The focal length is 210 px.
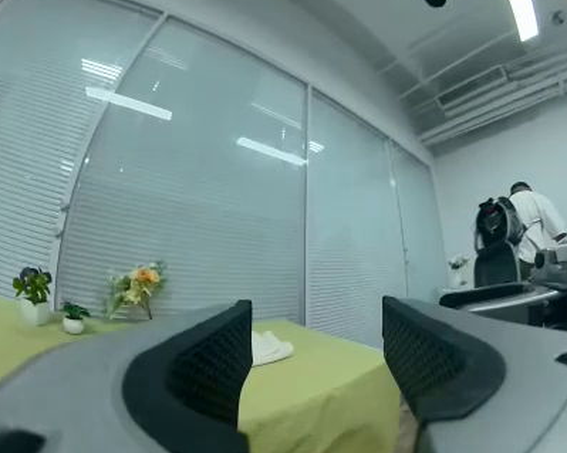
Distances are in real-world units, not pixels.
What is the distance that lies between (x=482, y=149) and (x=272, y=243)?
287.7 centimetres

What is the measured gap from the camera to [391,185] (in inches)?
69.77

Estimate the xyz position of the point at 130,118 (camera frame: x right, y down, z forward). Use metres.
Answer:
(-0.688, -0.442, 0.778)

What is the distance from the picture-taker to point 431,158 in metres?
2.499

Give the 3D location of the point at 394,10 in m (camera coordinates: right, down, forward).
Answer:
(1.049, -2.144, 1.303)

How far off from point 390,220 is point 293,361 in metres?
1.467

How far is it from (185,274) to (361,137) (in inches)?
64.77

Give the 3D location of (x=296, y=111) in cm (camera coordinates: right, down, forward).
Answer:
(7.1, -76.4, 129.4)

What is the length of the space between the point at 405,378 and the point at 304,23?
2.475 m

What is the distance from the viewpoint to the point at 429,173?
2.405 metres

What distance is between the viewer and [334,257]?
1260 millimetres

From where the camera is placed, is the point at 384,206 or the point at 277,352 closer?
the point at 277,352

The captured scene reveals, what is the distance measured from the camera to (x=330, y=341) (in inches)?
26.84

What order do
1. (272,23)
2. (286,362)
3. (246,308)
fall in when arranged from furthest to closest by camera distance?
(272,23) > (286,362) > (246,308)

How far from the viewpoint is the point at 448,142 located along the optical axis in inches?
92.36

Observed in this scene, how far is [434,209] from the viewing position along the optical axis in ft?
7.339

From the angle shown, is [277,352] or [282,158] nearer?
[277,352]

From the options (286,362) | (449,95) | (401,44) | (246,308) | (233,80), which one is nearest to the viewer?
(246,308)

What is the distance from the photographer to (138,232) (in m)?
0.779

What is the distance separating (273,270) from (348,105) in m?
1.495

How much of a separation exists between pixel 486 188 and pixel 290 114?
243.9 cm

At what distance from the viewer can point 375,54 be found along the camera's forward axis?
1.930 meters

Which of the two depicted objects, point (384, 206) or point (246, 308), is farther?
point (384, 206)
